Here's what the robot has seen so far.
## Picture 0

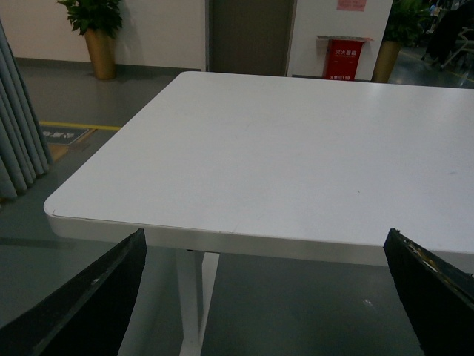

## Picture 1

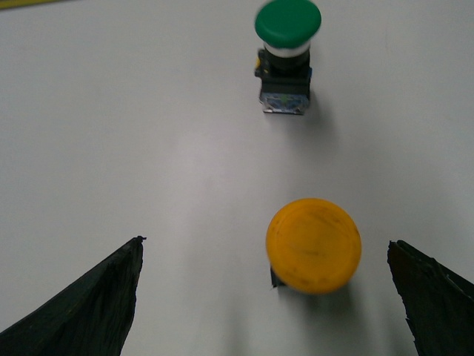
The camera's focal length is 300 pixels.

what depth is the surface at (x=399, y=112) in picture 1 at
Approximately 8.8 in.
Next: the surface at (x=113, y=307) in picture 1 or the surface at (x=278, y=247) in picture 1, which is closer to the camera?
The surface at (x=113, y=307) in picture 1.
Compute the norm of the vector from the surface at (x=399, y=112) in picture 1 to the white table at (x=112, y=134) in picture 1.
Approximately 9.1 in.
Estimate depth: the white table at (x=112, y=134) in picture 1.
Approximately 9.7 in.
